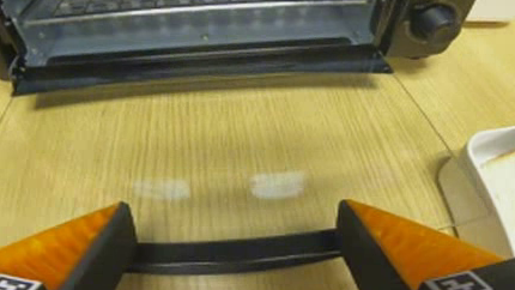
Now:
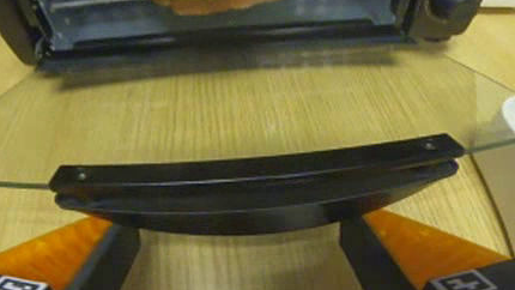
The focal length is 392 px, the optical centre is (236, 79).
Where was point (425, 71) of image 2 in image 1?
[401, 93]
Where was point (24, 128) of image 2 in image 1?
[1, 144]
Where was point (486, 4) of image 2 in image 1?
[470, 19]
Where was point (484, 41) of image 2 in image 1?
[465, 57]
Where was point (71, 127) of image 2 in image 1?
[46, 145]
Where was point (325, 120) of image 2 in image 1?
[296, 143]
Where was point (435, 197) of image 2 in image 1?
hidden
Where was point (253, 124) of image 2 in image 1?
[224, 145]
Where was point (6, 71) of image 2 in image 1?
out of view
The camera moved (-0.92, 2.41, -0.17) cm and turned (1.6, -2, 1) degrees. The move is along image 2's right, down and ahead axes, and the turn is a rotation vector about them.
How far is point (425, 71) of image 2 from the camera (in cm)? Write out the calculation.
Same point in image 1: (401, 93)
Lens distortion: too large to triangulate
Depth by eye ≈ 29.1 cm
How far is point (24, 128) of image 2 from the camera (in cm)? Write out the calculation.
Same point in image 1: (1, 144)
Lens distortion: too large to triangulate
Depth by eye ≈ 26.4 cm
